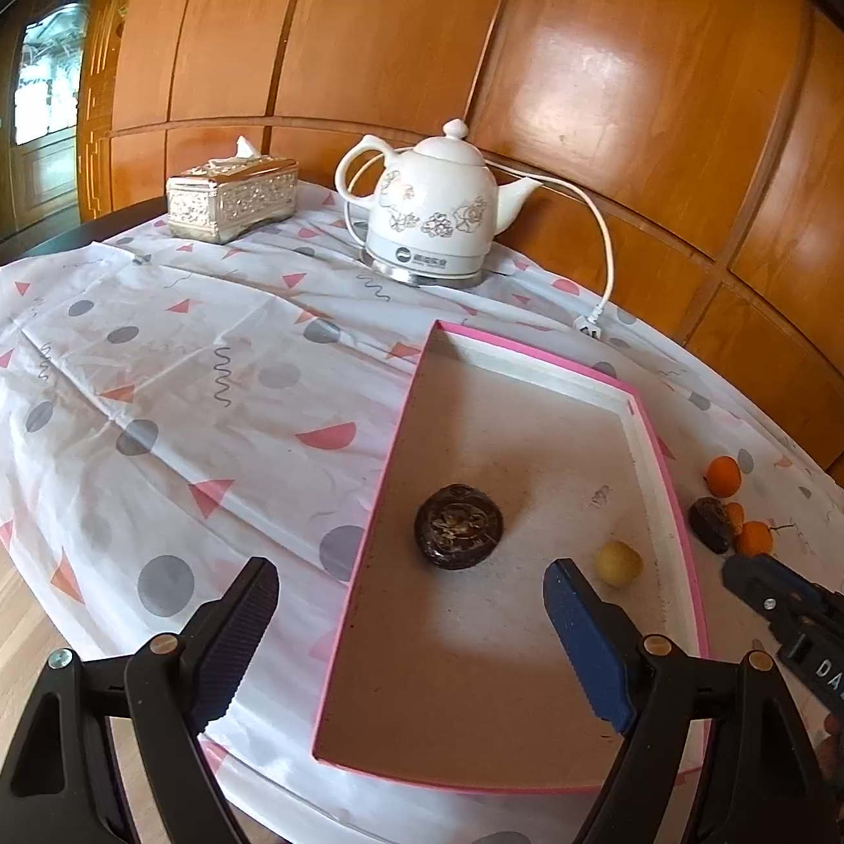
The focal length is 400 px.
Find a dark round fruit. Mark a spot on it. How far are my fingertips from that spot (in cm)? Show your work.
Where the fingertips would meet: at (410, 557), depth: about 13.1 cm
Dark round fruit: at (459, 526), depth: about 18.4 cm
Forward = object depth - fingertip depth = 18.4 - 13.1 = 5.3 cm
Right of the fingertips: about 2.3 cm
Down from the fingertips: about -0.1 cm
Straight-line distance = sqrt(forward^2 + right^2 + down^2) = sqrt(5.3^2 + 2.3^2 + (-0.1)^2) = 5.8 cm
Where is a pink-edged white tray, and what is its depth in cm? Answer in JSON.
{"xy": [452, 687], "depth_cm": 15.2}
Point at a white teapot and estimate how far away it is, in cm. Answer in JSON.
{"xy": [437, 206], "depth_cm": 35.5}
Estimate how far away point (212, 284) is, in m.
0.341
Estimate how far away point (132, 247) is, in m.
0.401
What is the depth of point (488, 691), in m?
0.153
